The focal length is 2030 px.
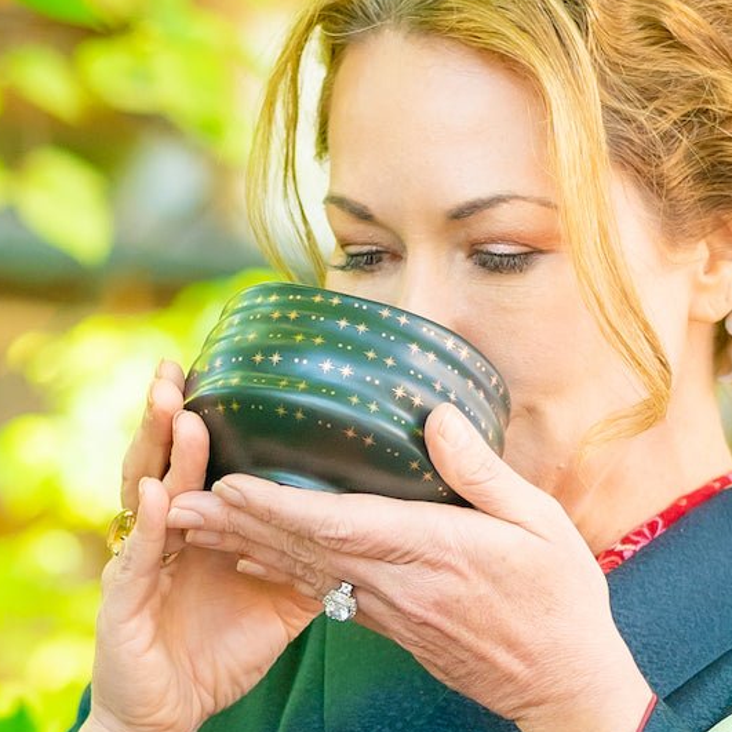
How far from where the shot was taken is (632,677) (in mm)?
1340

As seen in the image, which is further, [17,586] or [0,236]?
[0,236]

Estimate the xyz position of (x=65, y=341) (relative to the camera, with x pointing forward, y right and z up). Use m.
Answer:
(4.32, -0.64, 0.05)

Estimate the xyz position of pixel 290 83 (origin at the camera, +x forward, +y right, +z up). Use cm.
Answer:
(187, -7, 26)

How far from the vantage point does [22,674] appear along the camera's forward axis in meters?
3.98

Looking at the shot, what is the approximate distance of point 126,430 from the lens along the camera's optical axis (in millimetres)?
3757

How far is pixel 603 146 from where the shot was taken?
61.8 inches

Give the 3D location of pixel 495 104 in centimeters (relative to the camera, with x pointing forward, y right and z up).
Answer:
(156, 10, 20)

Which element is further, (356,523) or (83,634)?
(83,634)

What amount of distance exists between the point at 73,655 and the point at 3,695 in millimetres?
151

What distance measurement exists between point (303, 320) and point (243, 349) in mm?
47

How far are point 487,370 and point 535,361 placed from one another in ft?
0.43

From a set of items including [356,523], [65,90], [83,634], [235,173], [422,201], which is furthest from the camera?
[235,173]

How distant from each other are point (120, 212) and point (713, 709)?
492cm

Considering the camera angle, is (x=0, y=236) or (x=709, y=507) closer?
(x=709, y=507)

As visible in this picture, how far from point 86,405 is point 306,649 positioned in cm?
213

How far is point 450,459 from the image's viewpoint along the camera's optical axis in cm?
132

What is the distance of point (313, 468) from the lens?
1.35 m

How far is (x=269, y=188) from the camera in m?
1.96

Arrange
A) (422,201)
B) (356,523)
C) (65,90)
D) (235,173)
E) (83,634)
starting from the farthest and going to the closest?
(235,173) → (83,634) → (65,90) → (422,201) → (356,523)

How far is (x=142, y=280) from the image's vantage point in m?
6.11

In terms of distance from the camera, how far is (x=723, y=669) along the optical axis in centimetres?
156

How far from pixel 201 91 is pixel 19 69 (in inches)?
10.4
